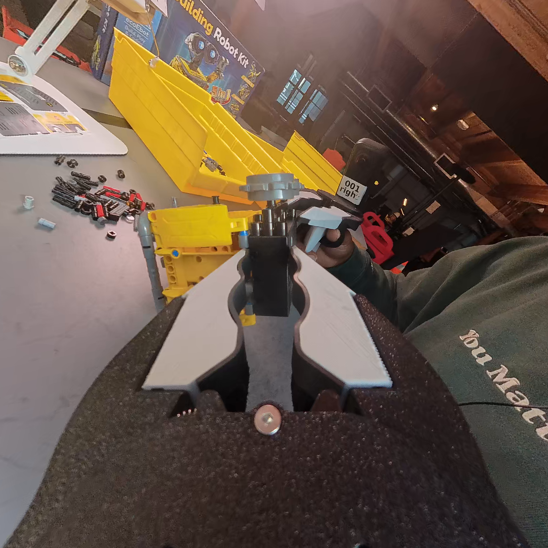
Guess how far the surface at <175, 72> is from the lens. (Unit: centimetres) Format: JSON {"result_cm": 46.7}
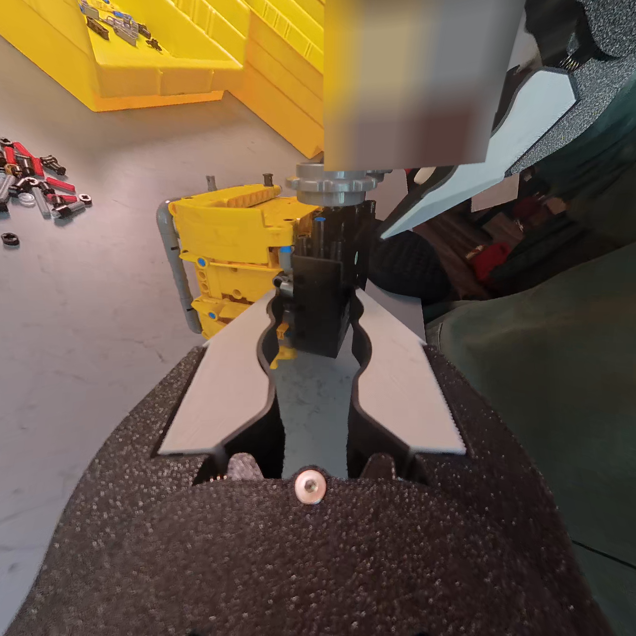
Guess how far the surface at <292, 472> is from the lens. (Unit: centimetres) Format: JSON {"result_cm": 18.8}
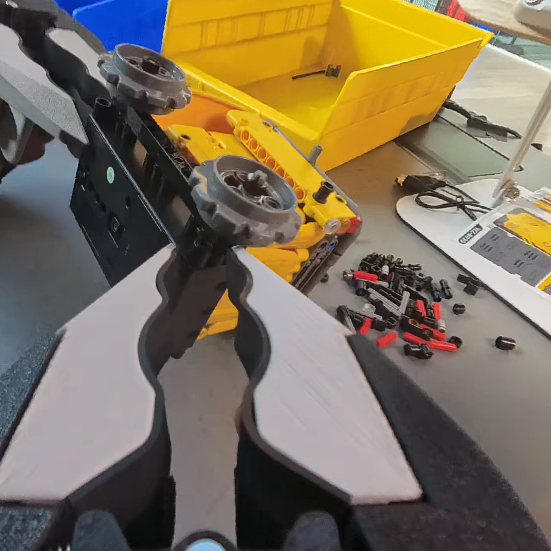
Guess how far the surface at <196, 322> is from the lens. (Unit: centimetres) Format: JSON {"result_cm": 16.5}
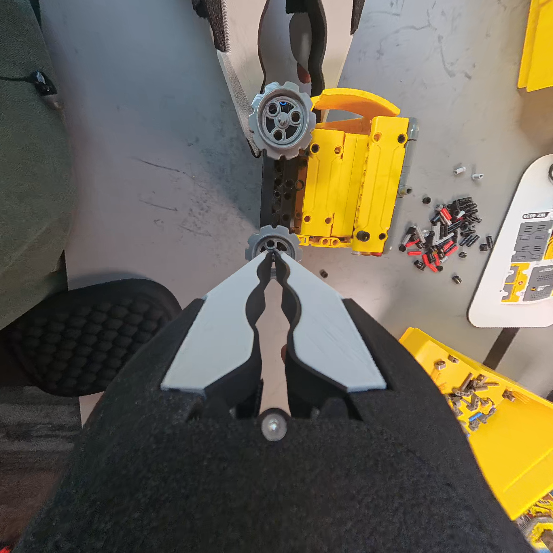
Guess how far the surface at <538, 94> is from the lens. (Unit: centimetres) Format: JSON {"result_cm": 24.3}
